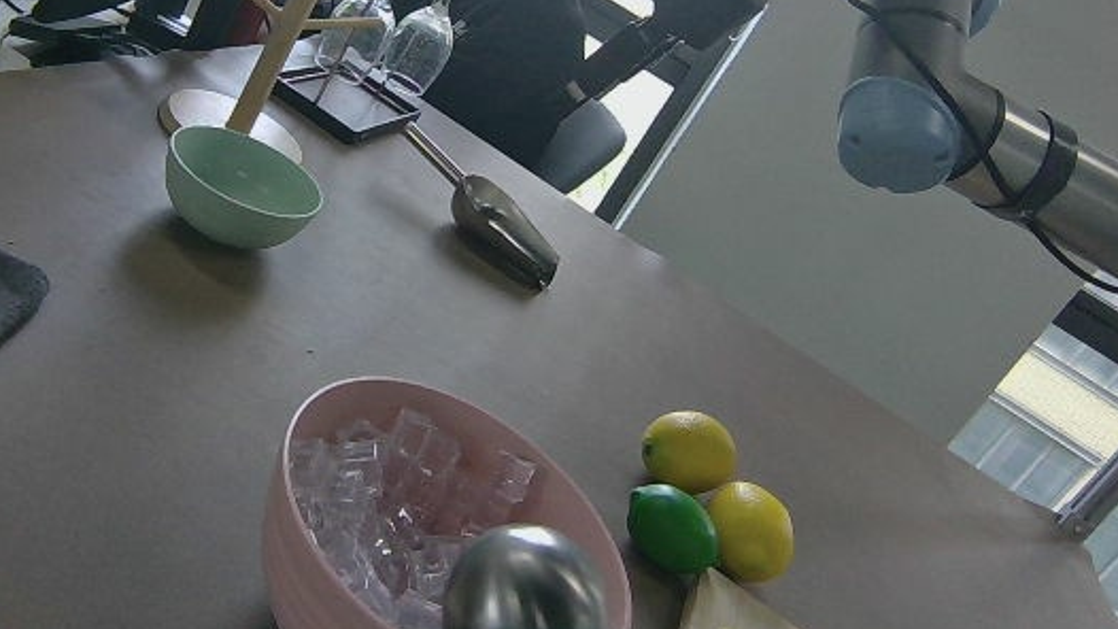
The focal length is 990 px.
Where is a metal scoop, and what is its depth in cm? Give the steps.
Pixel: (485, 211)
Edges: (405, 127), (549, 281)
Apparent span = sqrt((549 - 405)^2 + (281 - 127)^2) = 211 px
Real span: about 23.9 cm
Distance = focal length * real span / apparent span = 990 * 23.9 / 211 = 112.1 cm
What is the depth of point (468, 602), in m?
0.172
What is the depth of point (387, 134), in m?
1.238
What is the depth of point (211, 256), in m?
0.782
